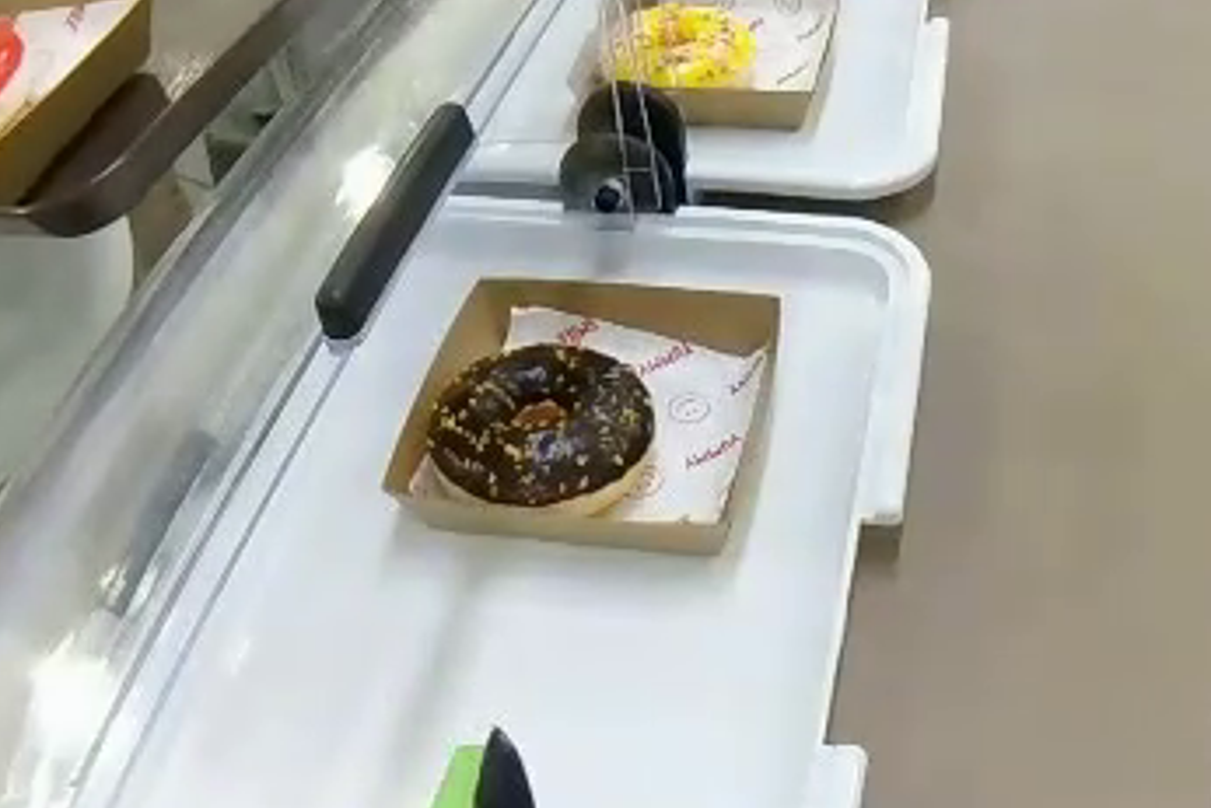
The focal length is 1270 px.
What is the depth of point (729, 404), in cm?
54.4
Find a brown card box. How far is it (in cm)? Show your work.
Location: (712, 320)
Edge pixels: (417, 397), (766, 427)
Span in pixels = √((766 − 417)² + (427 − 397)²) = 350 px
True span ≈ 14.9 cm
Depth = focal length × true span ÷ span in pixels = 1270 × 14.9 ÷ 350 = 54.1 cm
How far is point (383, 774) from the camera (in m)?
0.42
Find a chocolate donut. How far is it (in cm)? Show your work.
Location: (540, 424)
Edge pixels: (431, 413), (653, 439)
Span in pixels = √((653 − 431)² + (439 − 413)²) = 224 px
True span ≈ 9.4 cm
Depth = focal length × true span ÷ span in pixels = 1270 × 9.4 ÷ 224 = 53.3 cm
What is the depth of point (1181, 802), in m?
0.41
